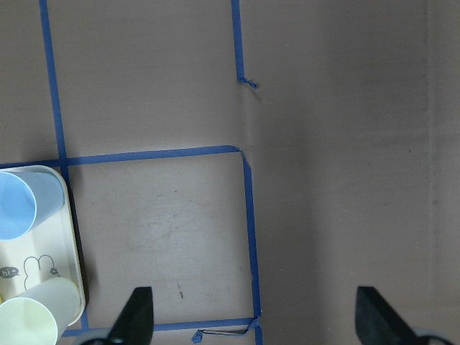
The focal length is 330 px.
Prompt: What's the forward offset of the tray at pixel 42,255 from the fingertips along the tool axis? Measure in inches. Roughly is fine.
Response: 11 inches.

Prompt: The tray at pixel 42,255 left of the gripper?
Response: Yes

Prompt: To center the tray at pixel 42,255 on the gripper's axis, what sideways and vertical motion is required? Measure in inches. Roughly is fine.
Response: Left 11 inches, then down 3 inches.

